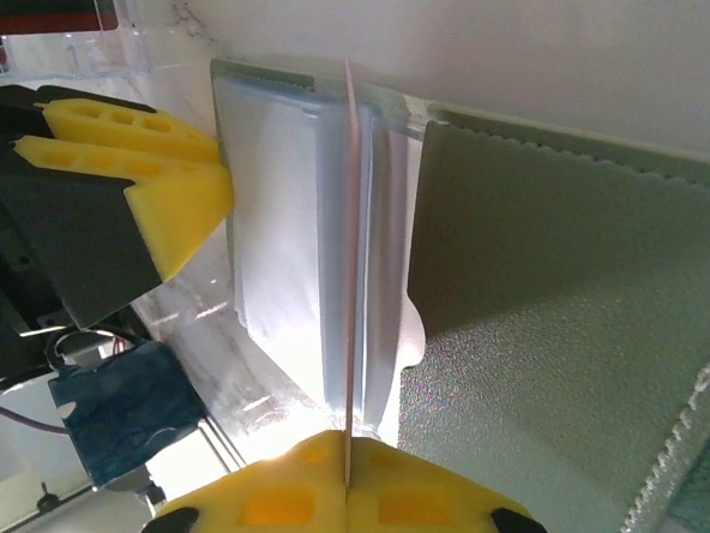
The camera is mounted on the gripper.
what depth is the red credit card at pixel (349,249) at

Its depth is about 0.120 meters.

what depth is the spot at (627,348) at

Its depth is about 0.080 meters.

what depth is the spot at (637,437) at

Its depth is about 0.084 meters.

